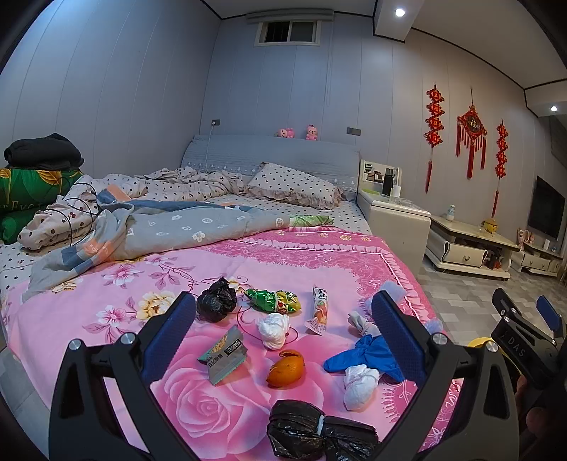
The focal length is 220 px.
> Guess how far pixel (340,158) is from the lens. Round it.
approx. 208 centimeters
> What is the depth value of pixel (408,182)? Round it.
approx. 221 centimeters
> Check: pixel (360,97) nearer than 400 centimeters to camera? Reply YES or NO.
YES
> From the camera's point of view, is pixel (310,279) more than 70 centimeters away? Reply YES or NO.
NO
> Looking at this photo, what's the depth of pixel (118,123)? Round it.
approx. 129 centimeters
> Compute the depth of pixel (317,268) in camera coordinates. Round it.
approx. 59 centimeters
